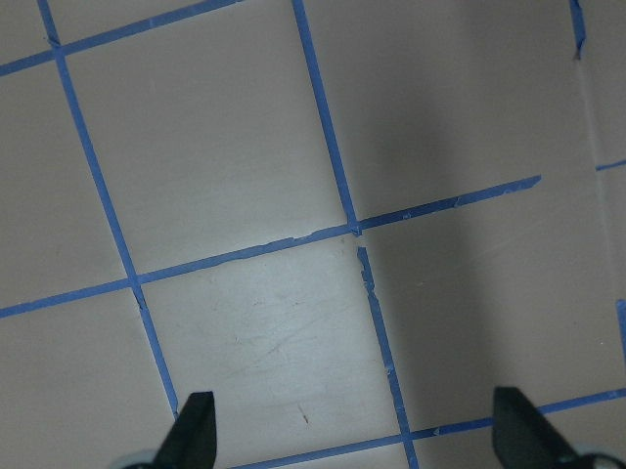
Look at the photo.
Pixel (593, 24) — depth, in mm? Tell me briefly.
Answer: The distance between the lens and pixel (593, 24) is 413 mm.
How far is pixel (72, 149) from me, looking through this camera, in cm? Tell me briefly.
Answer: Relative to the camera, pixel (72, 149) sits at a depth of 46.1 cm.
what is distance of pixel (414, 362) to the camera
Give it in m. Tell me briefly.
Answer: The depth of pixel (414, 362) is 0.481 m.
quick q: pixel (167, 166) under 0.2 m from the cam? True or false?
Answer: false
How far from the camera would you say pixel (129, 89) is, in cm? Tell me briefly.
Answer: The camera sees pixel (129, 89) at a depth of 44.8 cm.
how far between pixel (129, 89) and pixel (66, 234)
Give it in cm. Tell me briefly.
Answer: Measured point to point, pixel (129, 89) and pixel (66, 234) are 16.8 cm apart.
